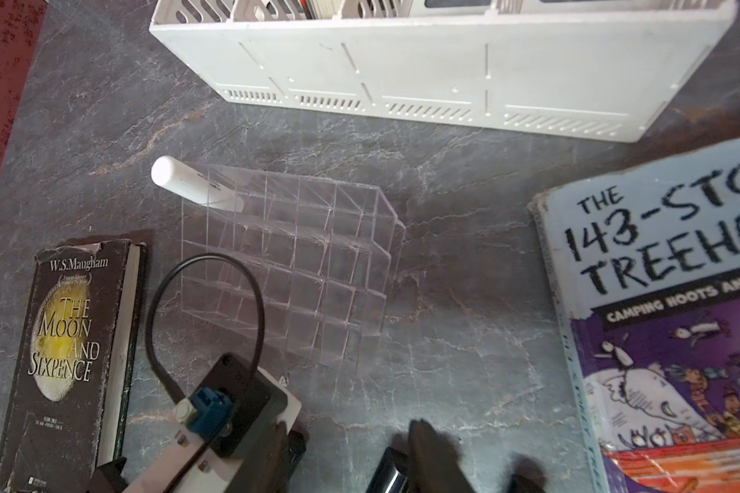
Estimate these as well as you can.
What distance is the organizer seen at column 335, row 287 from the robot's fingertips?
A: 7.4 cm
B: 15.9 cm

B

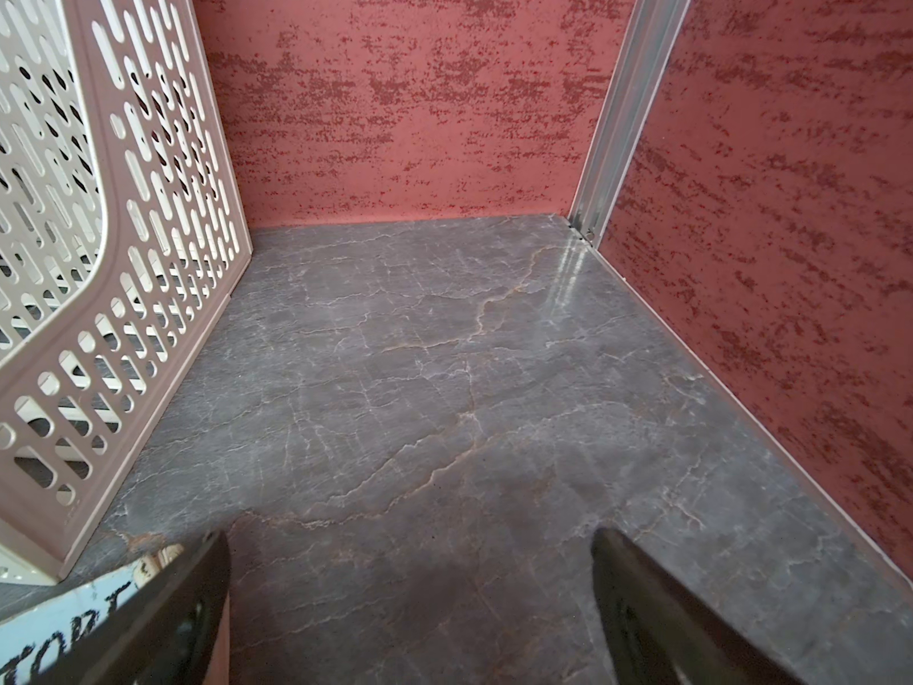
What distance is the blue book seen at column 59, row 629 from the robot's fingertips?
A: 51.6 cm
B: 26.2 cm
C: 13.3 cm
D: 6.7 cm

C

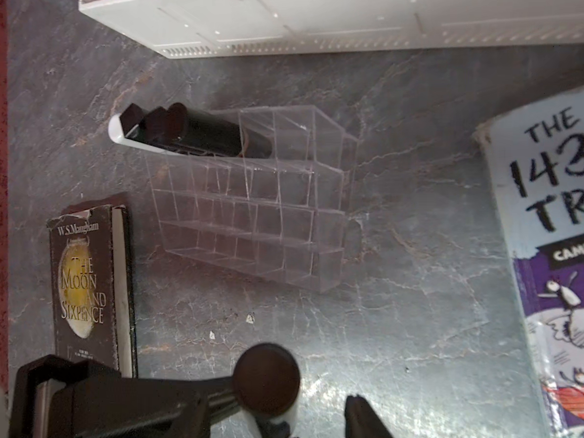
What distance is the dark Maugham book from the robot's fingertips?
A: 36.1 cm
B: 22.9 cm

A

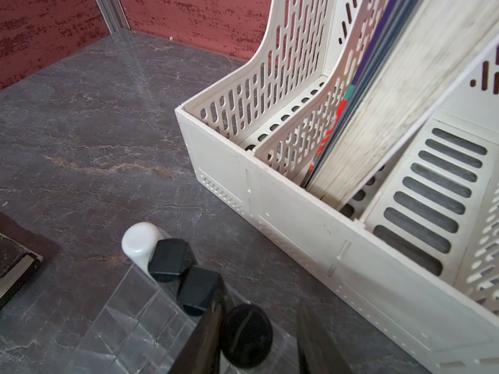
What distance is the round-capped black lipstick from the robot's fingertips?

1.1 cm

